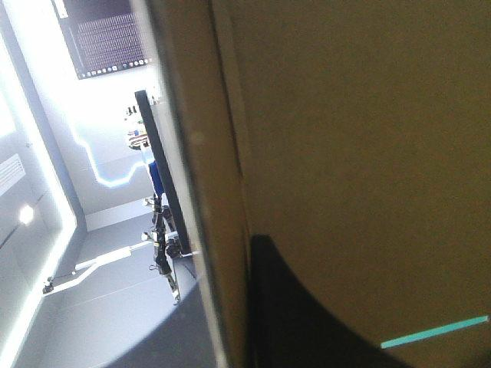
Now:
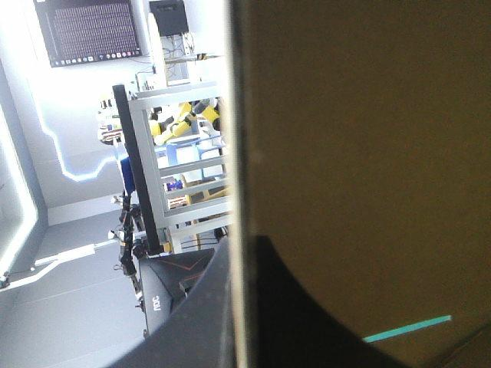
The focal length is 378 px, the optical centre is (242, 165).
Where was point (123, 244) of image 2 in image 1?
[156, 245]
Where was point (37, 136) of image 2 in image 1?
[69, 146]
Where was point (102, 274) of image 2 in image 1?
[139, 276]
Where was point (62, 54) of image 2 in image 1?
[88, 66]
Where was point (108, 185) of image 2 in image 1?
[139, 189]
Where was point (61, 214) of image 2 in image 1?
[98, 219]
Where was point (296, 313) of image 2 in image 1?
on the gripper
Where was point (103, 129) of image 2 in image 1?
[131, 135]
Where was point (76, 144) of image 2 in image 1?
[106, 152]
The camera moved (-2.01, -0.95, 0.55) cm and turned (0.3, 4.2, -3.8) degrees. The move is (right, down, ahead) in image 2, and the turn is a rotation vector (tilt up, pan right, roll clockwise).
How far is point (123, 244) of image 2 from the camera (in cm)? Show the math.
Same point in image 1: (156, 245)
Lens distortion: small
Without the rotation = (156, 245) rotated by (-0.3, -4.2, 3.8) degrees = (121, 242)
Parallax in x = 121 - 123 = -2 px, too small to triangulate
Depth ~ 231.0 cm
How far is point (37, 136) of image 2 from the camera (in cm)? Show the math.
Same point in image 1: (69, 146)
Lens distortion: small
Without the rotation = (69, 146) rotated by (-0.3, -4.2, 3.8) degrees = (36, 135)
Parallax in x = 36 - 37 = -1 px, too small to triangulate
Depth ~ 487.8 cm
